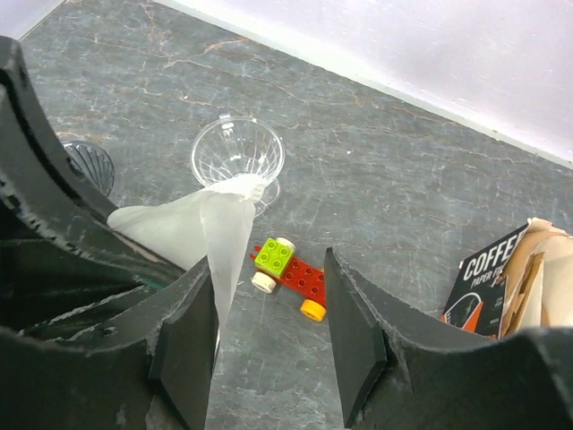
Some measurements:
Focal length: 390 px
hey which is further back, pixel (272,199) or pixel (15,28)
=> pixel (15,28)
Judging by depth only, is pixel (180,90) nearer to the viewer than pixel (66,185)? (yes/no)
=> no
Between pixel (340,21) and pixel (166,262), which is nearer the lens?
=> pixel (166,262)
Kindly provide the distance between pixel (66,185) and pixel (272,199).
=> approximately 0.39 metres
distance camera pixel (189,372)
=> approximately 0.09 metres
